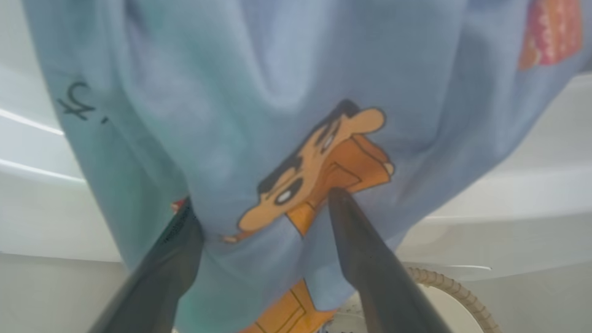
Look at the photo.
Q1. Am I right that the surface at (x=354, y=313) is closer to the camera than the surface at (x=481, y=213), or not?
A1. no

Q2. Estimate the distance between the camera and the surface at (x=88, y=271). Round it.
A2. around 30 centimetres

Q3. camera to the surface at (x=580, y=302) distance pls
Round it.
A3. around 43 centimetres

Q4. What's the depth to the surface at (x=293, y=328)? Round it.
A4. around 13 centimetres

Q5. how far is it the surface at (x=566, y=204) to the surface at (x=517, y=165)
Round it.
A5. around 3 centimetres

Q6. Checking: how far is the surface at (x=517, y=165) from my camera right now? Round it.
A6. around 13 centimetres

